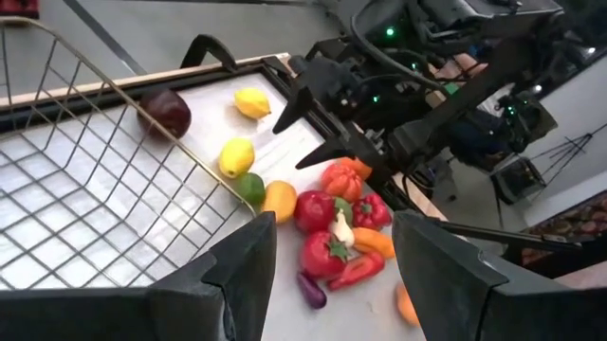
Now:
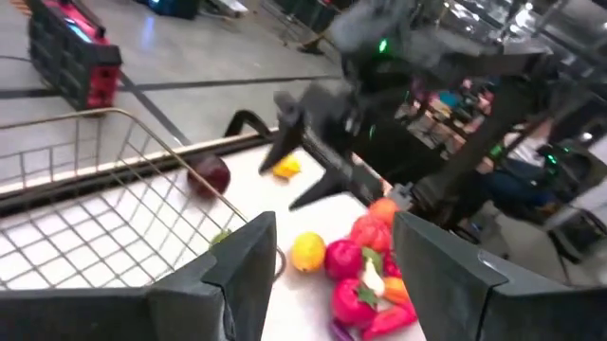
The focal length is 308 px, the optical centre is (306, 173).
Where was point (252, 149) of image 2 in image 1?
[216, 84]
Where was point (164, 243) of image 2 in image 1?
[112, 194]
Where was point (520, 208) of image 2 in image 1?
[474, 155]
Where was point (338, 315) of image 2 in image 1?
[307, 268]
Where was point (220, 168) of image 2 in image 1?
[178, 106]
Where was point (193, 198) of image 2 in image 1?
[143, 143]
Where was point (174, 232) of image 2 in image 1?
[124, 183]
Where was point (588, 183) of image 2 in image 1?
[537, 134]
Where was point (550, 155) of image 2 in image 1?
[510, 107]
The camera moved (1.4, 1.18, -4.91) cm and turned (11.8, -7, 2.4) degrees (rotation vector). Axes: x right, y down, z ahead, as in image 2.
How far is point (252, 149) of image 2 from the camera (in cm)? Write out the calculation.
Match in image 1: (216, 84)
Lens distortion: small
Corrected for the turn = (216, 84) rotated by (-11.8, 7, -2.4) degrees = (256, 154)
Disparity in y = 154 - 149 = 5 px, too small to triangulate
Depth: about 67.2 cm
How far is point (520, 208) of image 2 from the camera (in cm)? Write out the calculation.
Match in image 1: (474, 155)
Lens distortion: small
Corrected for the turn = (474, 155) rotated by (-11.8, 7, -2.4) degrees = (528, 211)
Disparity in x = 528 - 520 = 8 px, too small to triangulate
Depth: about 210.8 cm
